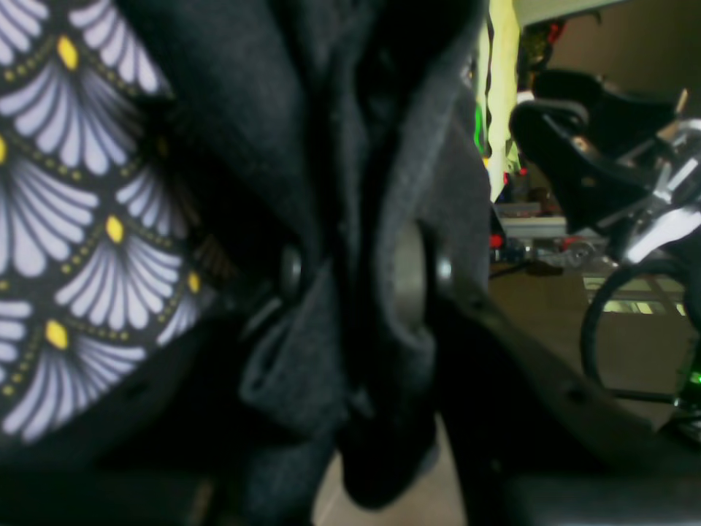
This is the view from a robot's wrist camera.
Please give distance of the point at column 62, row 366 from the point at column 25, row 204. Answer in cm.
About 3.2 cm.
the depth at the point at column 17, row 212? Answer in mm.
73 mm, roughly.
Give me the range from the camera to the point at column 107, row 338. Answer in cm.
Roughly 8.7 cm from the viewpoint.
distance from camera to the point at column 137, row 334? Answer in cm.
I'd estimate 9.3 cm.
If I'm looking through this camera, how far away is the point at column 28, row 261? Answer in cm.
Maybe 7.4 cm.
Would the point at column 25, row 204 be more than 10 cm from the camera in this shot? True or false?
False
